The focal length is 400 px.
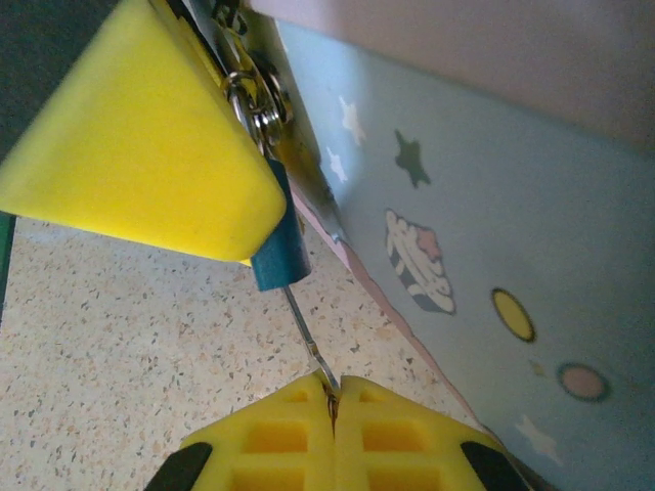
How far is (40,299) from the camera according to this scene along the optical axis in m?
0.24

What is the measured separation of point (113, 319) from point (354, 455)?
0.19 m

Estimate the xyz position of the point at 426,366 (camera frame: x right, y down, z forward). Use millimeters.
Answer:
(32, 38, 130)

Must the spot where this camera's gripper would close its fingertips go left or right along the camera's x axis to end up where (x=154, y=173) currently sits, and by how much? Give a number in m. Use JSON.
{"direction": "left", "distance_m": 0.027}

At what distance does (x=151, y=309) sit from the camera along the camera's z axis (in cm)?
19.8

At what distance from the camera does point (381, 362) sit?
0.449ft

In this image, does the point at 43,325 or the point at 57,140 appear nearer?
the point at 57,140

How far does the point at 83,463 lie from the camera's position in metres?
0.17

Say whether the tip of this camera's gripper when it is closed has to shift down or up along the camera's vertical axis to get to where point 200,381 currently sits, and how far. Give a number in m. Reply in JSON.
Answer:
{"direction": "down", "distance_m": 0.020}

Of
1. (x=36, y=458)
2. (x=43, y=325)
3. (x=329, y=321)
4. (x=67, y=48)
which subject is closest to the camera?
(x=67, y=48)

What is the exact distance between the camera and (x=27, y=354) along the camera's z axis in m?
0.22

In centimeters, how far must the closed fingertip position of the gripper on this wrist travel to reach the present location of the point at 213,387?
8.6

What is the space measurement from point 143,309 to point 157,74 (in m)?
0.17

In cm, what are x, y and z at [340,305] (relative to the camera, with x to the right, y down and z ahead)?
(0.4, 2.1, 15.4)

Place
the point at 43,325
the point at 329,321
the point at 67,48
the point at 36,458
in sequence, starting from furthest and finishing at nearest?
the point at 43,325
the point at 36,458
the point at 329,321
the point at 67,48

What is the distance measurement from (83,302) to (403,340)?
0.19 m

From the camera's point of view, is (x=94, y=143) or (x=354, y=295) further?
(x=354, y=295)

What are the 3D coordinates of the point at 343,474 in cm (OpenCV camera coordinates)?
(0.2, 3.2, 5.6)

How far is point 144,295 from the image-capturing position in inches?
8.09

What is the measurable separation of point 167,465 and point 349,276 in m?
0.11

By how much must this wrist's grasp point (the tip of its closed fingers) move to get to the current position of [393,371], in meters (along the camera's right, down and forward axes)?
(0.020, 0.006, 0.040)

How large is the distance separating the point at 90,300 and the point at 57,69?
0.676ft

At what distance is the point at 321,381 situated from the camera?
0.287 feet

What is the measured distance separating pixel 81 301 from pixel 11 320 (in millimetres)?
63

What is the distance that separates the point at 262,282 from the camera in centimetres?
7.5

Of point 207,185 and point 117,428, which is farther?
point 117,428

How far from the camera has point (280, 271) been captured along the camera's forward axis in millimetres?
74
